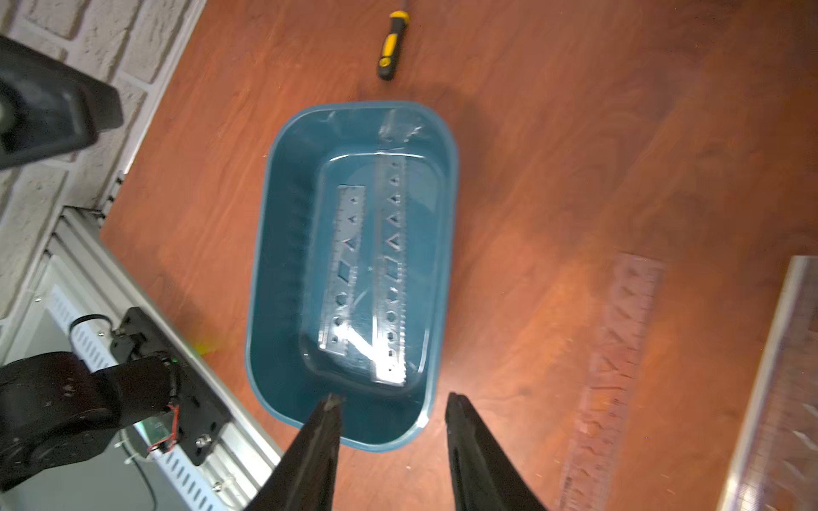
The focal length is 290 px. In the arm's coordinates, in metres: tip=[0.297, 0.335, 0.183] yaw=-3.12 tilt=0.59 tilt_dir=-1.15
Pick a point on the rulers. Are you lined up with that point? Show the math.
Rulers: at (389, 265)
Going straight down, the gripper lands at: (449, 329)
Offset right in the image ~ -0.055 m
Offset up in the image ~ 0.053 m
Image right, in the arm's axes = (cos(yaw), sin(yaw)) = (cos(-3.12), sin(-3.12)) = (-1.000, -0.022)
Image up, in the arm's axes = (-sin(yaw), cos(yaw)) = (0.022, -1.000)
Move = offset right * image right + offset up * image up = -0.055 * (-1.000, -0.022) + 0.053 * (0.022, -1.000) = (0.056, -0.052) m
Target = tip + move = (0.297, 0.335) + (0.056, -0.052) = (0.353, 0.283) m
Length of the move = sqrt(0.056**2 + (-0.052)**2) = 0.076 m
Lined up (within 0.02 m)? 0.076 >= 0.02, so no
